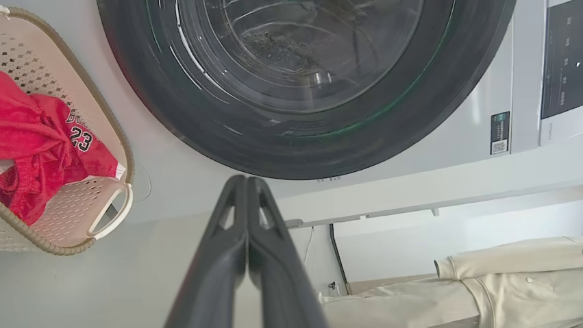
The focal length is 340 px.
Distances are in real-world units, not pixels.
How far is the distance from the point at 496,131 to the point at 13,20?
0.63 meters

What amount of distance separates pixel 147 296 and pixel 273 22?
2.017 ft

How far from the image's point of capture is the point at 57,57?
15.94 inches

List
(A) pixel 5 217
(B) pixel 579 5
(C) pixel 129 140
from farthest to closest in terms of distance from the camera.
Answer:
(C) pixel 129 140
(B) pixel 579 5
(A) pixel 5 217

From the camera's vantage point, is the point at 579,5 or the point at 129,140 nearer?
the point at 579,5

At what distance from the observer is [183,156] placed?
0.52 meters

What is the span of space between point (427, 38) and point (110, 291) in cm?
65.8

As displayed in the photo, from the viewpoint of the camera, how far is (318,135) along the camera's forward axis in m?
0.46

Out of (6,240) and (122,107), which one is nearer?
(6,240)

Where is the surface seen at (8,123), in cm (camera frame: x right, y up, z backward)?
(-33.1, 4.7, -34.7)

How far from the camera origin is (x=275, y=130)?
0.46 metres

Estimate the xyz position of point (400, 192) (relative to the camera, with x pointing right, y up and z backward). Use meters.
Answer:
(0.376, -0.101, -1.203)

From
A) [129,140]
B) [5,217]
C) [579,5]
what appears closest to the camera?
[5,217]

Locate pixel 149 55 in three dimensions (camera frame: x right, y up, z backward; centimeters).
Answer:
(-17.7, 13.6, -39.4)

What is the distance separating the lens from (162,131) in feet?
1.61

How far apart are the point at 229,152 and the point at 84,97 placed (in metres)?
0.23

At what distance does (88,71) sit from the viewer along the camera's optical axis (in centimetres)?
43.8

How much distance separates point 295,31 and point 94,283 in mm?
544

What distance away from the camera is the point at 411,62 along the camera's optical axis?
42.0 cm

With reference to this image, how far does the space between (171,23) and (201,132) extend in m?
0.15

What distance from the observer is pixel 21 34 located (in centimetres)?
36.3

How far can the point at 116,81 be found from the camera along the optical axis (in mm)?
446
